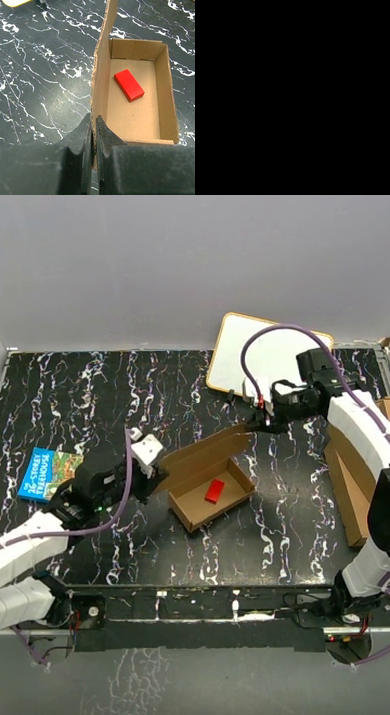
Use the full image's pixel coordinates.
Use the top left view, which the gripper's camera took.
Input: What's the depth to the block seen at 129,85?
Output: 28.1 cm
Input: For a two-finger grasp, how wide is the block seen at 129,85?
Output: 3.1 cm
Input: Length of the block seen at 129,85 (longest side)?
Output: 5.8 cm
